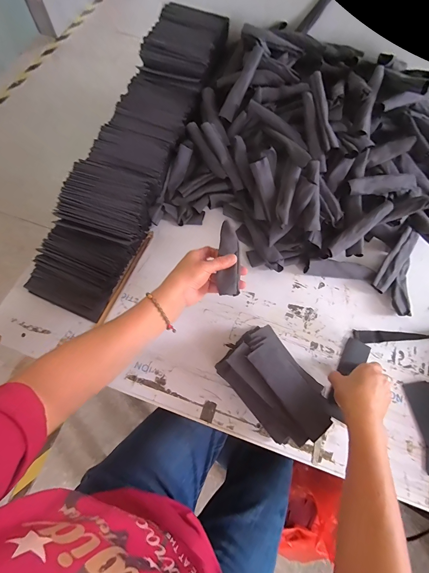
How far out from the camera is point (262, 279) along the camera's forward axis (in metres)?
0.57

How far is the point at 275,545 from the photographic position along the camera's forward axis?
1.738 ft

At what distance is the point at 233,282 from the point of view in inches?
17.47

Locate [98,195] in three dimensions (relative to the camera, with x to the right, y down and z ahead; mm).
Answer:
(-221, -174, 530)

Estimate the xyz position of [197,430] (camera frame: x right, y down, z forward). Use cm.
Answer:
(-3.4, 27.9, 53.6)

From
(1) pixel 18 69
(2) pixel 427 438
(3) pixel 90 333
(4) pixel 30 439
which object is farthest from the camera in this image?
(1) pixel 18 69

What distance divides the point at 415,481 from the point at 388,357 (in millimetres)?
197

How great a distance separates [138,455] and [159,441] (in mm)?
45

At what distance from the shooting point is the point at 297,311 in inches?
21.79

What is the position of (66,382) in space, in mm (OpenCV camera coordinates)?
(-179, 116, 336)

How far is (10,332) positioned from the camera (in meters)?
0.52

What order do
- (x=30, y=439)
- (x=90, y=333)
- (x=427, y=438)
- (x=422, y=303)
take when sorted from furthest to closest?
(x=422, y=303) → (x=427, y=438) → (x=90, y=333) → (x=30, y=439)

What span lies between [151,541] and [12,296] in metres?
0.47

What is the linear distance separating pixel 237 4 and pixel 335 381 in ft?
2.86

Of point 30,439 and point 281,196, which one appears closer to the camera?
point 30,439

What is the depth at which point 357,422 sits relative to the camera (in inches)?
14.78

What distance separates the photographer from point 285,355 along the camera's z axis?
46.5 centimetres

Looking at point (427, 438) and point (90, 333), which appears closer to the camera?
point (90, 333)

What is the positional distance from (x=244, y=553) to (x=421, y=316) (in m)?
0.55

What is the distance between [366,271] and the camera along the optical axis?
55.9 cm

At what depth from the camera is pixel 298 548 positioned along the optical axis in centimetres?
85.4

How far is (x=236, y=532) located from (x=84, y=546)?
38.5 cm

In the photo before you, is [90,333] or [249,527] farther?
[249,527]
